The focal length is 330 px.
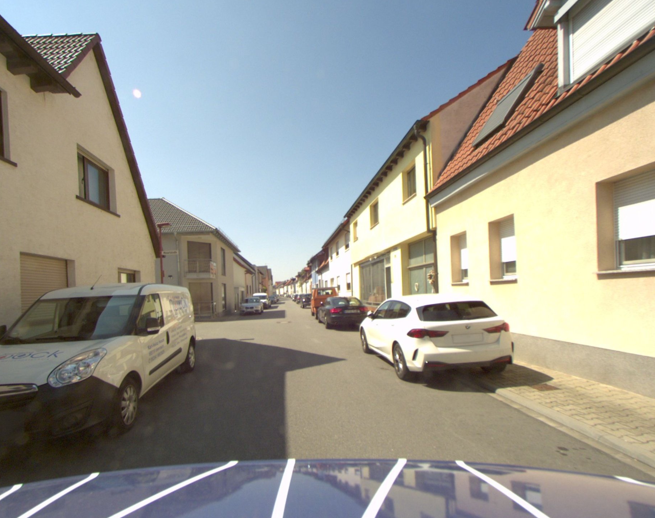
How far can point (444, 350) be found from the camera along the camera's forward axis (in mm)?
5164

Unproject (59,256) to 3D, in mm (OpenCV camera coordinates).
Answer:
(-5837, -66, 6544)

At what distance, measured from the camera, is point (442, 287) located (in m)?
9.74

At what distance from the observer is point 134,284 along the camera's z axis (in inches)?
404

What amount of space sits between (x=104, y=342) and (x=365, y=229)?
15.6m

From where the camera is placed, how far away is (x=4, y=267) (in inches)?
202

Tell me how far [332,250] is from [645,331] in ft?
90.2

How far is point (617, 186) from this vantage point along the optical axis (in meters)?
4.91

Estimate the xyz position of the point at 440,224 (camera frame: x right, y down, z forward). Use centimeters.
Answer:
(313, -94, 995)

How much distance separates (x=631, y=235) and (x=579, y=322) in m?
1.34

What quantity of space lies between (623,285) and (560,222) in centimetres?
146

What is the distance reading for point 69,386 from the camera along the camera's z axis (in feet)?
9.09

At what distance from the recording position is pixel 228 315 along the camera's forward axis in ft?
84.2

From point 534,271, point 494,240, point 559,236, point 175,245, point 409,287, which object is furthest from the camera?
point 175,245

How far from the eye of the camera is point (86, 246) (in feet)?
24.9

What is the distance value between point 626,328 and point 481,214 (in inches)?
150

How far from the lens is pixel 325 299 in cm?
2163

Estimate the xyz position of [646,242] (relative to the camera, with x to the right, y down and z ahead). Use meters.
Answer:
(4.08, -0.17, 4.81)

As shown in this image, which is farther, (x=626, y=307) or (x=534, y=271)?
(x=534, y=271)

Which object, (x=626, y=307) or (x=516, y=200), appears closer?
(x=626, y=307)

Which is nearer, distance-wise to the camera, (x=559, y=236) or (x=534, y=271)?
(x=559, y=236)

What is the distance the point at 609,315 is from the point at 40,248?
9.70 m

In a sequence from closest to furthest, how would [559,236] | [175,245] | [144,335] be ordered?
[144,335] → [559,236] → [175,245]
